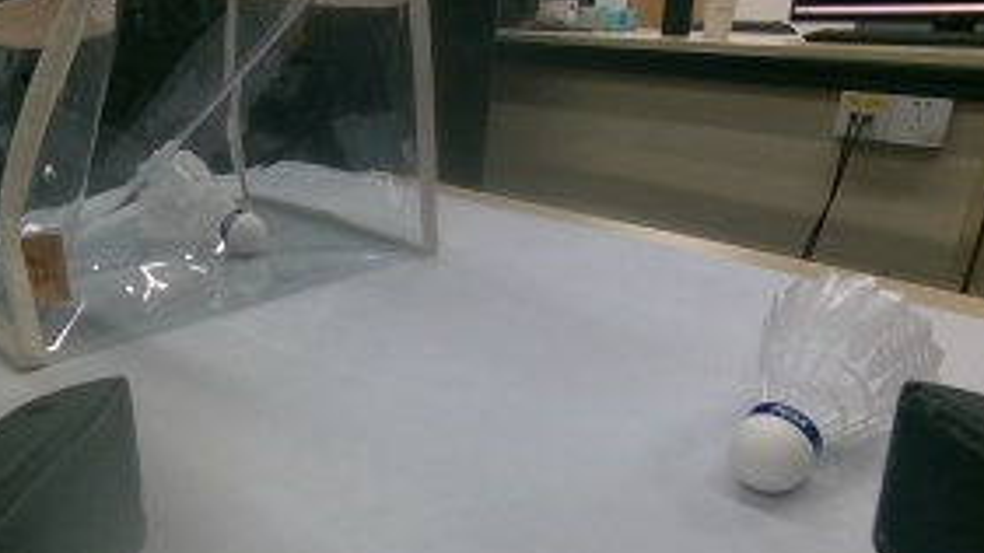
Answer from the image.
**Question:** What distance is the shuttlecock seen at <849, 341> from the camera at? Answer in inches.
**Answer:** ~10.0 inches

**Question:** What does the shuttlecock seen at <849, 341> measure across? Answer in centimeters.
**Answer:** ~4.9 centimeters

